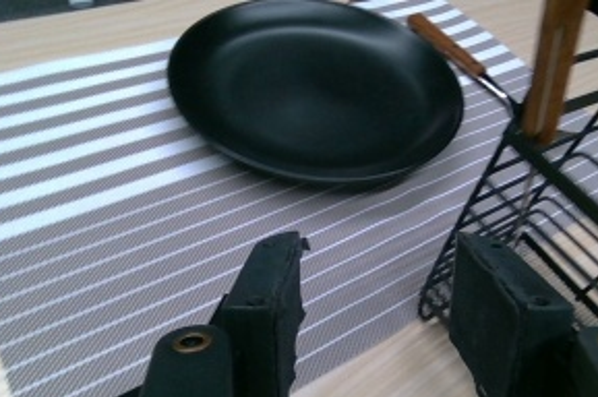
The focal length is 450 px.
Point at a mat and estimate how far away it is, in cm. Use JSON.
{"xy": [69, 197], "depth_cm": 26.3}
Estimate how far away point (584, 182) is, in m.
0.335
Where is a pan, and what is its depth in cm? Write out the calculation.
Pixel: (313, 85)
Edges: (170, 92), (460, 92)
Apparent size = 460 − 170 = 290 px
Real size ≈ 20.4 cm
Depth = focal length × real size ÷ apparent size = 450 × 20.4 ÷ 290 = 31.7 cm
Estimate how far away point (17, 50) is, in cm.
33.3
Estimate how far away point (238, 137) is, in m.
0.294
